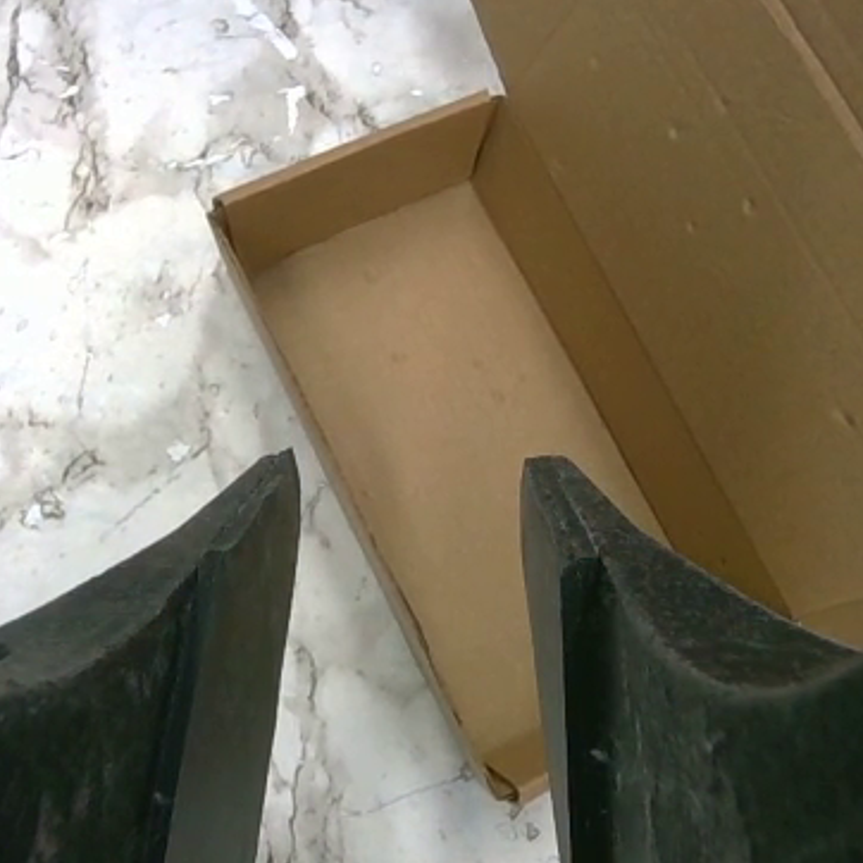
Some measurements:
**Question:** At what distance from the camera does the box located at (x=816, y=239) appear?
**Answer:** Roughly 21.4 cm.

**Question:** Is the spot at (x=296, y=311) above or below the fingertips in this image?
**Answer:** Above.

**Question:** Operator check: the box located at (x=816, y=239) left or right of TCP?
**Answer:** Right.

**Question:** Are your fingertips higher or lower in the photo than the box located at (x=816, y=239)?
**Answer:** Lower.

